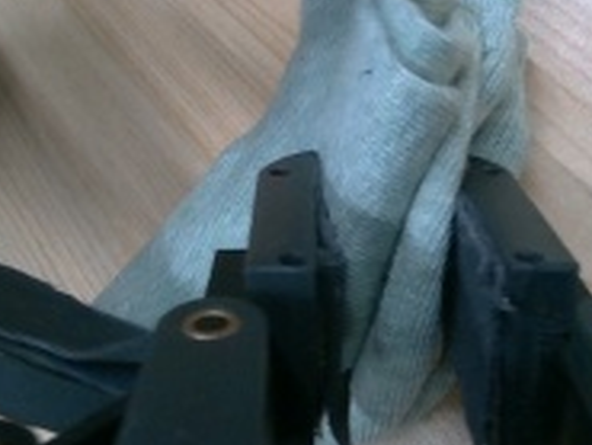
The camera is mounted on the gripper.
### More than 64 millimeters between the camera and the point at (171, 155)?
yes

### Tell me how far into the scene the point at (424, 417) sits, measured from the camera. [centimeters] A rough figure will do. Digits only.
11

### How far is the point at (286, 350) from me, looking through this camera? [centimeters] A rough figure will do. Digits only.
7

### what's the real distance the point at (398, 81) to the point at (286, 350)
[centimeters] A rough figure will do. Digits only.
3

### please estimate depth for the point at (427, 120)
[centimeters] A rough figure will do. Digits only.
8

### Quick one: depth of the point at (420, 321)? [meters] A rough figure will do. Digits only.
0.08

